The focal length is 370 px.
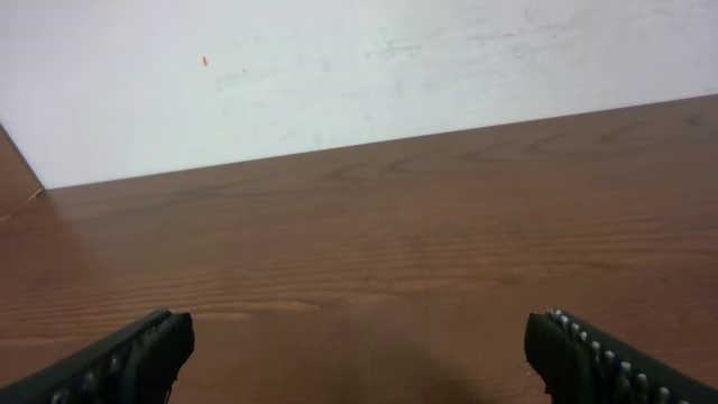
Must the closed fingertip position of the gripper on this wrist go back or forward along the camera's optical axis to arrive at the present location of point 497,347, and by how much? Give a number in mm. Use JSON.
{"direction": "forward", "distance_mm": 172}

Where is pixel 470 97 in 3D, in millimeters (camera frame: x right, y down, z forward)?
(174, -168, 582)

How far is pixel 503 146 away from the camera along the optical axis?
0.54m

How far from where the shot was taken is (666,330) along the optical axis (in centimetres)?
26.1

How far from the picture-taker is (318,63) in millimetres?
549

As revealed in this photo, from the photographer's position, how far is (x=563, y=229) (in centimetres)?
36.9

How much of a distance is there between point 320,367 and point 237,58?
0.46 metres

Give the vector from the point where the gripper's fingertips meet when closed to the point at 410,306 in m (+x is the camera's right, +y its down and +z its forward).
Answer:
(0.042, 0.055, 0.215)

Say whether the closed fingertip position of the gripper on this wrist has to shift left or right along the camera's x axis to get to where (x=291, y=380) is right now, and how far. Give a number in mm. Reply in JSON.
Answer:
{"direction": "left", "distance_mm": 51}

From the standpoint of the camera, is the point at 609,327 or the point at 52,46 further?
the point at 52,46

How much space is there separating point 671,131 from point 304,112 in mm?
538

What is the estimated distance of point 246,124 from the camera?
0.59 m

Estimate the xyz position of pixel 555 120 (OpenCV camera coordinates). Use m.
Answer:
(0.319, -0.134, 0.596)

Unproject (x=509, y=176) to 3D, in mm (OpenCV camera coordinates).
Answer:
(190, -33, 467)

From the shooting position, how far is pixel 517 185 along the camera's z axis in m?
0.45

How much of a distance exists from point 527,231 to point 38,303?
51.5 cm

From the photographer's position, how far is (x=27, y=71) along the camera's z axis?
21.18 inches

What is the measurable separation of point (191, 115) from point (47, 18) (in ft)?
0.71

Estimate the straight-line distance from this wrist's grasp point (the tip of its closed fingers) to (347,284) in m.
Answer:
0.25

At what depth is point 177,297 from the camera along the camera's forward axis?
358mm

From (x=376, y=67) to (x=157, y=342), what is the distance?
532mm

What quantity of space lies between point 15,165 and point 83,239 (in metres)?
0.25

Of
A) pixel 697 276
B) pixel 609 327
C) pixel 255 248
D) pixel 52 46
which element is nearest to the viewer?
pixel 609 327

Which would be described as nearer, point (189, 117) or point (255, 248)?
point (255, 248)

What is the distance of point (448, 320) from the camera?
11.57 inches

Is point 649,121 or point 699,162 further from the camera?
point 649,121

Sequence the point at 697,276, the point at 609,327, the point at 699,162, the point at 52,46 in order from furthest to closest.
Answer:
1. the point at 52,46
2. the point at 699,162
3. the point at 697,276
4. the point at 609,327
